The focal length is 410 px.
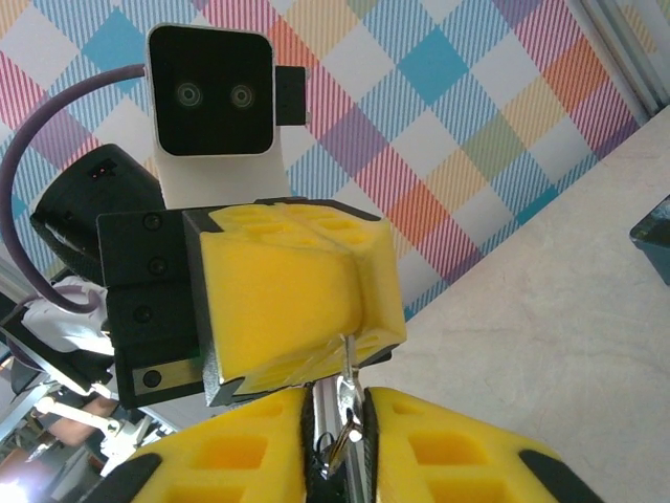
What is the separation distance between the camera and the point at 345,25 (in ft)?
2.093

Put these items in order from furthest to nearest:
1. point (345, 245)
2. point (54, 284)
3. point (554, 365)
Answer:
1. point (554, 365)
2. point (54, 284)
3. point (345, 245)

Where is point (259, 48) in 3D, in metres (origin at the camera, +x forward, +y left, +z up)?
(0.145, 0.025, 0.072)

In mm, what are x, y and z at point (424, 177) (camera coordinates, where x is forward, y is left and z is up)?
(725, -166, 133)

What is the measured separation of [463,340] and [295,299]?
0.567m

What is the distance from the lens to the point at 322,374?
0.383 feet

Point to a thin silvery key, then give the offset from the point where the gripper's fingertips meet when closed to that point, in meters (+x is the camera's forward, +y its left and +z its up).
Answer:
(345, 361), offset (-0.001, -0.002, 0.011)

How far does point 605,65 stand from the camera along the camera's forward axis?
0.685m

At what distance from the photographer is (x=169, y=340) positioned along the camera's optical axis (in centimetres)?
14.3

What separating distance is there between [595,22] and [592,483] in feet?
2.210

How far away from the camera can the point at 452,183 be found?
2.403ft

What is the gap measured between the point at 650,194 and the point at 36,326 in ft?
2.434

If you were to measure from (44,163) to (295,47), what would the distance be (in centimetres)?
45.1

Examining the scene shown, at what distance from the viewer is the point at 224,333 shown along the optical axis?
0.294 ft

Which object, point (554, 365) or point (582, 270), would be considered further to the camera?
point (582, 270)

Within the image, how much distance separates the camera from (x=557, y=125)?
0.712 m

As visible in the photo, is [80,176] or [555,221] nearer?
[80,176]

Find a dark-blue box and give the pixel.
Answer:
[655, 236]

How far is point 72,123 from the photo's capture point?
2.135 ft
